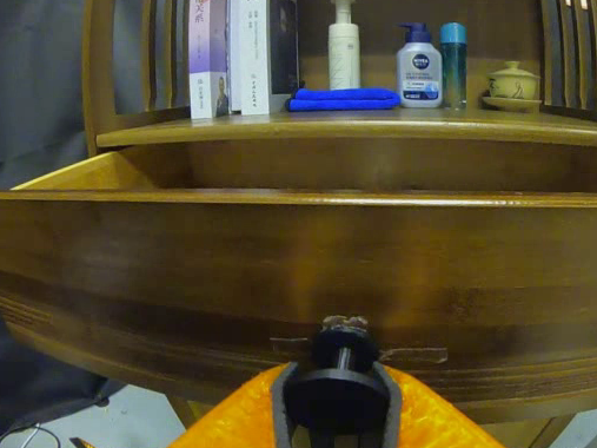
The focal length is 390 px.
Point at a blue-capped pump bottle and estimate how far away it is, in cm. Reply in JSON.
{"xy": [419, 66], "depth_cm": 46.7}
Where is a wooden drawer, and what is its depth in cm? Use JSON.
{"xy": [383, 272], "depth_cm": 14.2}
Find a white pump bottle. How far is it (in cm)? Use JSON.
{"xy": [344, 43], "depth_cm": 47.2}
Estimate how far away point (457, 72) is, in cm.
47.8
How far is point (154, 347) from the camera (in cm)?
16.7
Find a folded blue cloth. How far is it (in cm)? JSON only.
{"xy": [343, 98], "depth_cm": 44.5}
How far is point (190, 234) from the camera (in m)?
0.143
